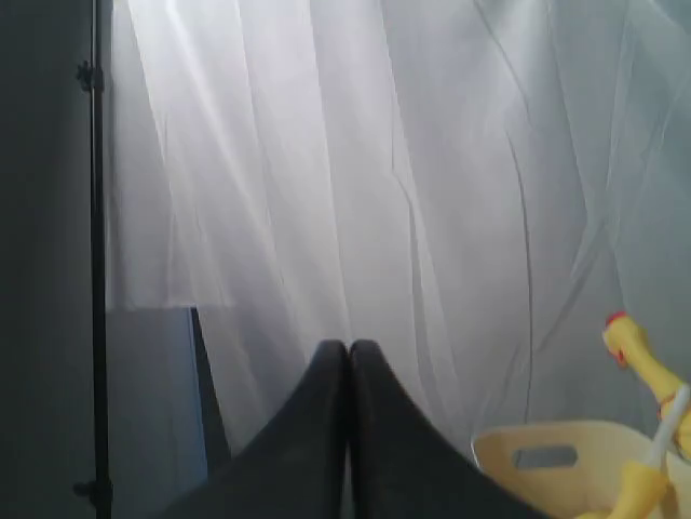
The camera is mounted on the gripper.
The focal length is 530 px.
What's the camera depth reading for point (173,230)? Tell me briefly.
Somewhere near 97.4 cm.
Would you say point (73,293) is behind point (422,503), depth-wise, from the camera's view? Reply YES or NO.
YES
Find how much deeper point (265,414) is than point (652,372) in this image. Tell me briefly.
It's 34.4 cm deeper.
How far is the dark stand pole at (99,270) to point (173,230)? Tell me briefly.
About 14.6 cm.
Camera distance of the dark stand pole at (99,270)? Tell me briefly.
It's 87.9 cm away.
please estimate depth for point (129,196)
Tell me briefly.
Looks like 96.7 cm.
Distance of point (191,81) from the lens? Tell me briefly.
Roughly 93.9 cm.
